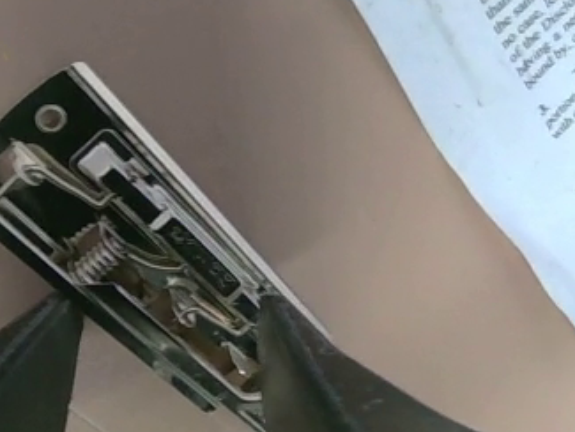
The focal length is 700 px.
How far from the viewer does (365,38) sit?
149mm

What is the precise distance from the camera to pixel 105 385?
0.16m

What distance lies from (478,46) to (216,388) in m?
0.10

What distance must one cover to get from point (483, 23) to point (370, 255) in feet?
0.19

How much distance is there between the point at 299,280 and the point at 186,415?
0.145 feet

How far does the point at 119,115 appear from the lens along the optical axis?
133mm

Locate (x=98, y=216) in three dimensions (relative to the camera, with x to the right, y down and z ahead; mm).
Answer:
(-39, 0, 138)

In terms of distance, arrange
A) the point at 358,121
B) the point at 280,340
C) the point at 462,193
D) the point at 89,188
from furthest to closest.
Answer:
the point at 462,193
the point at 358,121
the point at 89,188
the point at 280,340

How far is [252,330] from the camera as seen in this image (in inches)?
6.56

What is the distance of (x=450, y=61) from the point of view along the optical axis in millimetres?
161

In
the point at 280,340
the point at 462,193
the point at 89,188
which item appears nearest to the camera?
the point at 280,340

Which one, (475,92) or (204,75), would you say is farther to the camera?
(475,92)

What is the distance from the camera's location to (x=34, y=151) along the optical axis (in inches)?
5.05

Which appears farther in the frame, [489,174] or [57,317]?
[489,174]

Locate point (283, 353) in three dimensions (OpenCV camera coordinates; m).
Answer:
(-0.001, 0.021, 0.107)

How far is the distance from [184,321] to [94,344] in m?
0.02

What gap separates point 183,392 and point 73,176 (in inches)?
2.49

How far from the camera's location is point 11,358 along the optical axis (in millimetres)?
96

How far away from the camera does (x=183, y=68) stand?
0.14m

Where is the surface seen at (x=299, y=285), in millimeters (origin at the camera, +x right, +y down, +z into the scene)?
(3, 17, 169)

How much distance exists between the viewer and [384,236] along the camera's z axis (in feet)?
0.57

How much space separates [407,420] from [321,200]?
3.31 inches

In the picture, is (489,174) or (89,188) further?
(489,174)
